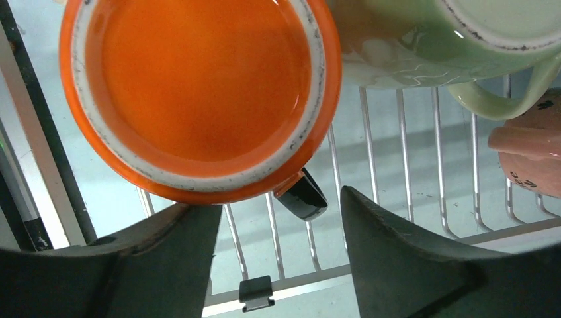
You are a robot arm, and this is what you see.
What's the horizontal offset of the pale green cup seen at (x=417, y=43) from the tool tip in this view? 4.4 centimetres right
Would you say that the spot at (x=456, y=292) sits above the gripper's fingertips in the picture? no
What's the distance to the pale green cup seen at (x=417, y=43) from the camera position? 8.8 centimetres
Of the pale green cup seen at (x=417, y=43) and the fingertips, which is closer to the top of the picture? the pale green cup seen at (x=417, y=43)
